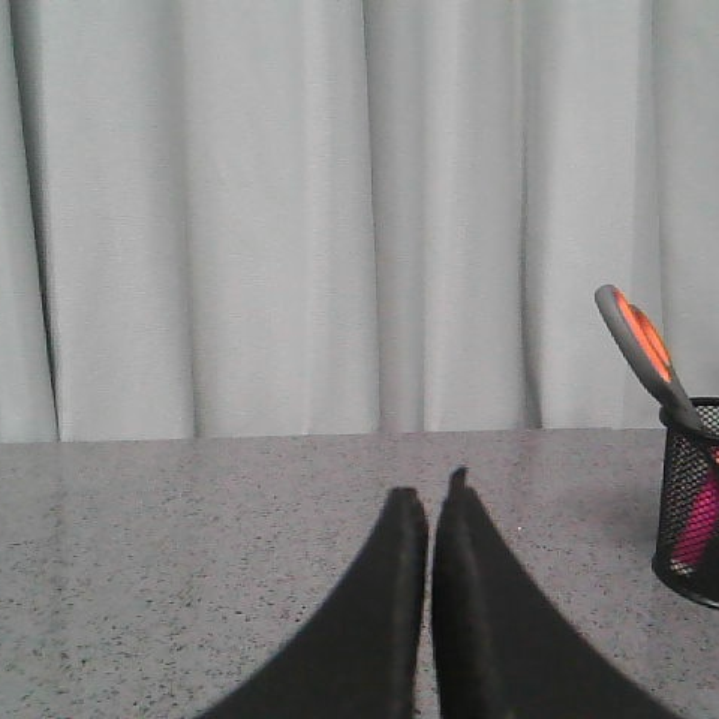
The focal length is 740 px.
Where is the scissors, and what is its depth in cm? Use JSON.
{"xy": [637, 337], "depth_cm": 40.9}
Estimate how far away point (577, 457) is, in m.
0.62
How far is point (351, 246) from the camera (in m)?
0.61
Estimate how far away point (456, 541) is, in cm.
9.3
